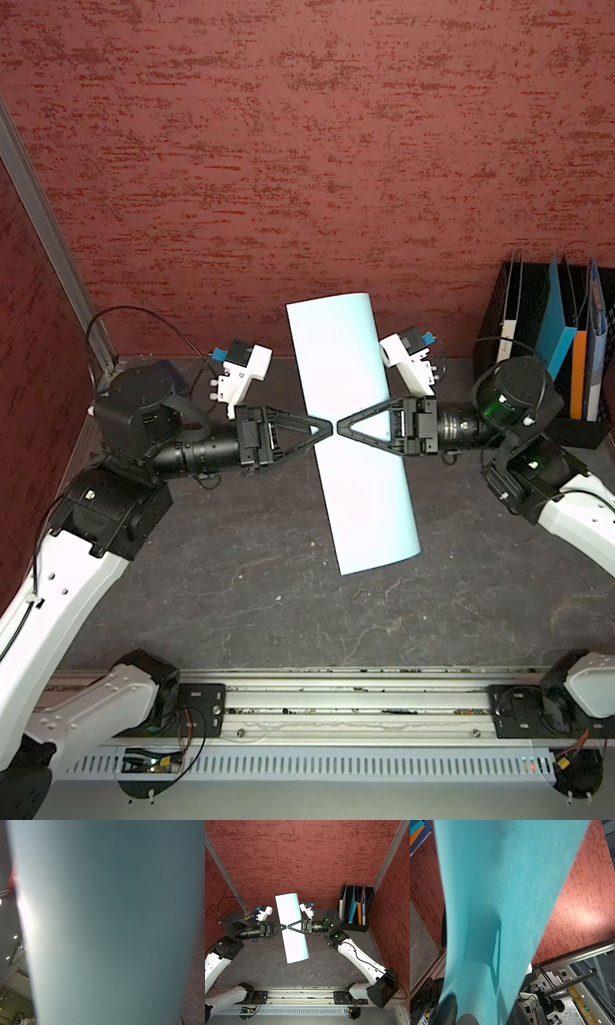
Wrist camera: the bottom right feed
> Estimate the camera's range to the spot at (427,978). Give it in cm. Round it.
58
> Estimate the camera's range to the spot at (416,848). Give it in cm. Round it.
49
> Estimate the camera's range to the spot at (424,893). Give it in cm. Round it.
70
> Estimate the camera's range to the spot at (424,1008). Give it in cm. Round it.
49
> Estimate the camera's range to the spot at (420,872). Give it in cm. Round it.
67
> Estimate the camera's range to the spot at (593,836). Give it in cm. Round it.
70
